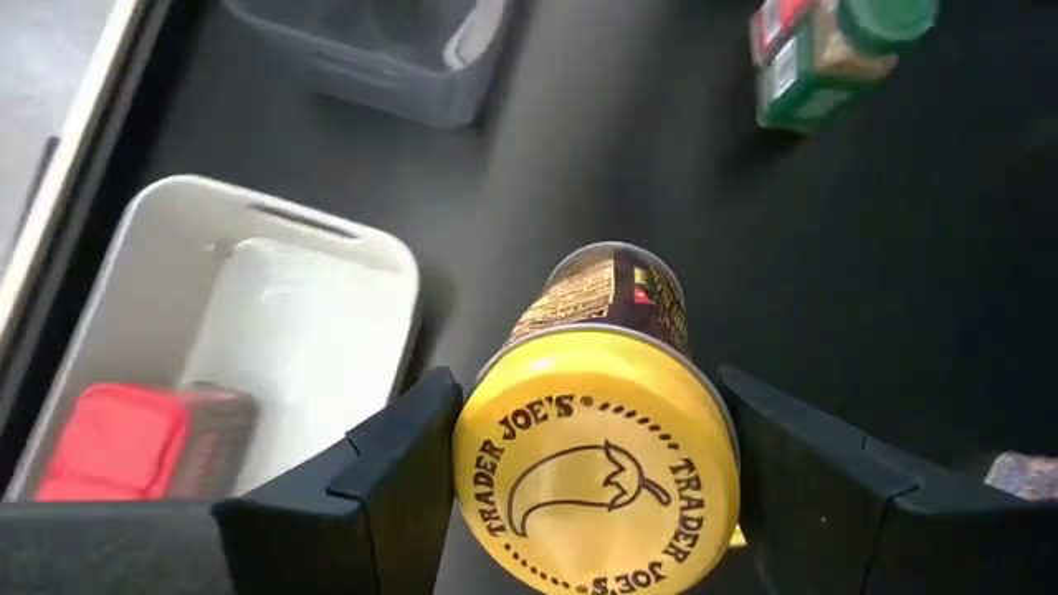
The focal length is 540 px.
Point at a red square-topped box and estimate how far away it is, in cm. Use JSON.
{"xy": [152, 440], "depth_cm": 22.7}
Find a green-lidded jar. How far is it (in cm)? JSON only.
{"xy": [883, 25], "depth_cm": 26.4}
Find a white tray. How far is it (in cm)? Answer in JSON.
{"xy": [255, 296], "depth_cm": 32.0}
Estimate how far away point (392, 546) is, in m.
0.065
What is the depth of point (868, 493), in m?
0.061
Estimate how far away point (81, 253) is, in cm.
30.7
